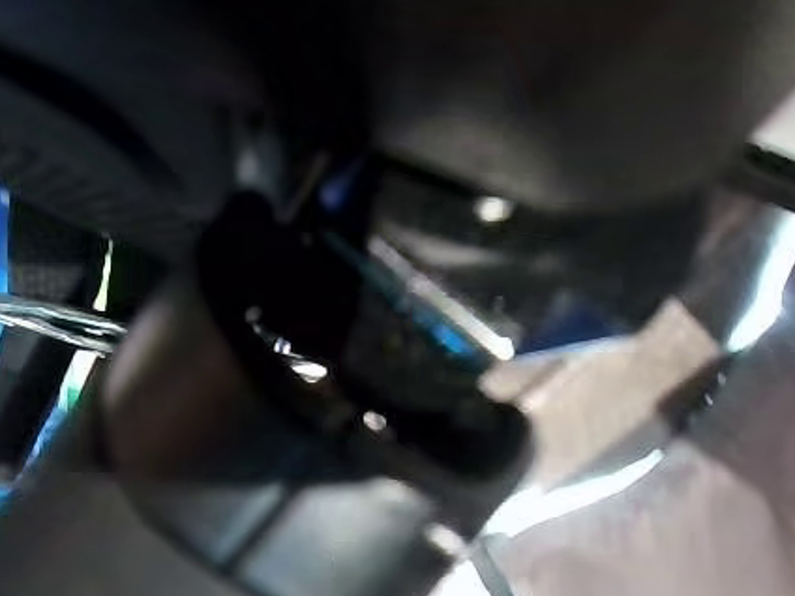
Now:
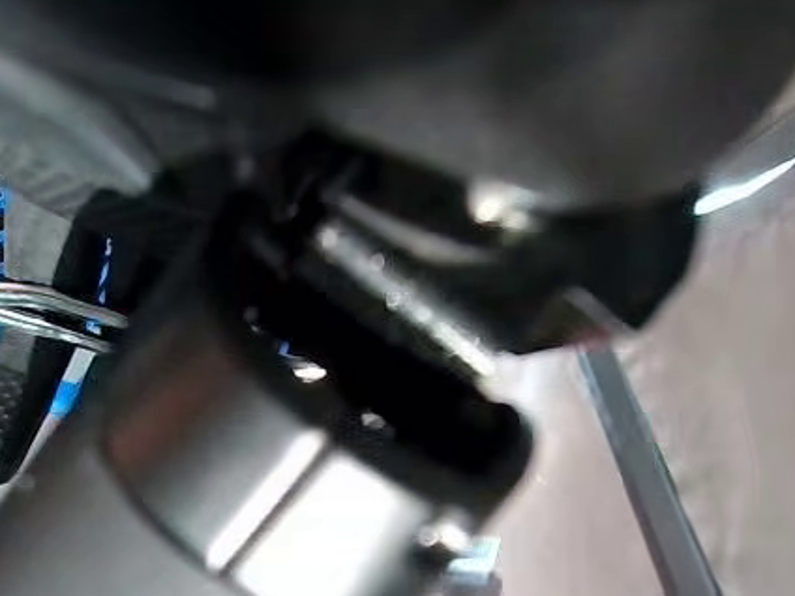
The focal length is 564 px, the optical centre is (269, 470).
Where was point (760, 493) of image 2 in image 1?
out of view
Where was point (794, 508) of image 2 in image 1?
out of view
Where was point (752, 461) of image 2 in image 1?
out of view
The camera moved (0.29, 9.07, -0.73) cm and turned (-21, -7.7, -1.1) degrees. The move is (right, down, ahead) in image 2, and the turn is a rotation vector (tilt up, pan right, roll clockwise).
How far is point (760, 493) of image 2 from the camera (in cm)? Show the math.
Same point in image 1: out of view, so can't triangulate
Depth by eye ~ 56.9 cm
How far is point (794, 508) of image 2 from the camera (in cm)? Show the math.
Same point in image 1: out of view, so can't triangulate
Depth by eye ~ 54.8 cm
